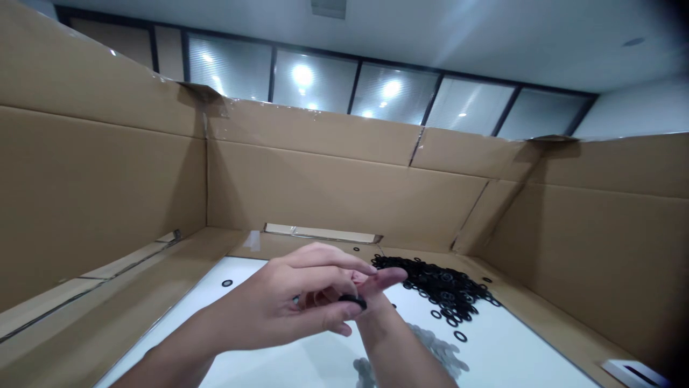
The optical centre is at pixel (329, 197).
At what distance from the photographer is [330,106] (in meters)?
2.346

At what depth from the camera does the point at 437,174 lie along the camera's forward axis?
630 mm

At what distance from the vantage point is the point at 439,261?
675 mm

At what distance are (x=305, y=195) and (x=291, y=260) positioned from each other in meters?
0.505

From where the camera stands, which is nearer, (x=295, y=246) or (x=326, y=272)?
(x=326, y=272)

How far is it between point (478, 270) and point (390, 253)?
33.8cm

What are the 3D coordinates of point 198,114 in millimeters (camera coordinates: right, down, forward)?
(-418, -352, 543)

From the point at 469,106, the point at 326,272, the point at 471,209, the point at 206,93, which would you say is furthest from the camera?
the point at 469,106

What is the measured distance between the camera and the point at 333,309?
132 mm

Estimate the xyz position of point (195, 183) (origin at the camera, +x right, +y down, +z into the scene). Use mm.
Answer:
(-478, -64, 607)

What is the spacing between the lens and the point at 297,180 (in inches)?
24.59

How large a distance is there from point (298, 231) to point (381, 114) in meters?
2.859

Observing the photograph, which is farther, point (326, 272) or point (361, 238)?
point (361, 238)

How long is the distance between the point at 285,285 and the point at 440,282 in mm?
590

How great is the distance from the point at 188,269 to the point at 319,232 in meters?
0.468

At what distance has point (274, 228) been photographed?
749mm

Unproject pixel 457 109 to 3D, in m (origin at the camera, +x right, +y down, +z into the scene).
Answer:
(2.337, -2.130, 3.089)

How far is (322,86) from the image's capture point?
227.3cm

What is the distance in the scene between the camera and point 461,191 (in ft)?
2.153

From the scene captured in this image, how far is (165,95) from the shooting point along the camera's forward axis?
0.438m

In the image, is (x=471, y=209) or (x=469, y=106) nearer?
(x=471, y=209)

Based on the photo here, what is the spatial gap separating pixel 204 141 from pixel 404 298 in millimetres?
908

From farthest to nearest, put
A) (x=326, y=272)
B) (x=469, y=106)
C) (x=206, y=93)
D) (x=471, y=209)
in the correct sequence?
(x=469, y=106) > (x=471, y=209) > (x=206, y=93) > (x=326, y=272)
